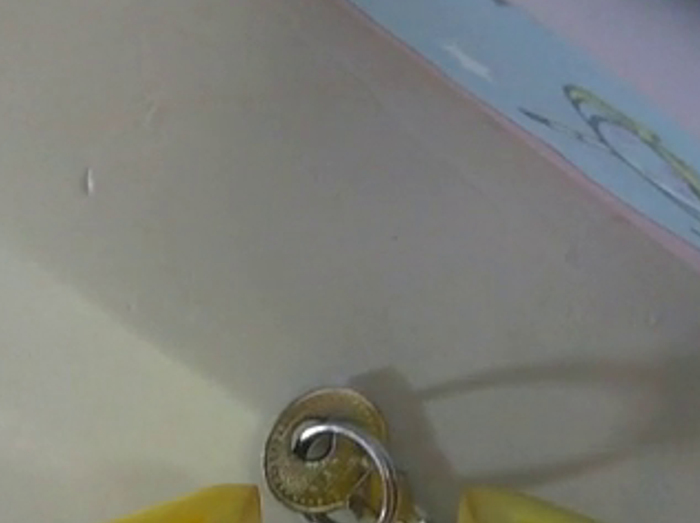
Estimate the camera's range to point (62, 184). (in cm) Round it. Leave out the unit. 10
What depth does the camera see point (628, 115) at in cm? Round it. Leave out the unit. 6
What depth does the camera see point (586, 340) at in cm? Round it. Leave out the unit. 11
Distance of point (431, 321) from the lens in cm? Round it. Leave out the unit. 11
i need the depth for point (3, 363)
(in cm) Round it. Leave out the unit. 10
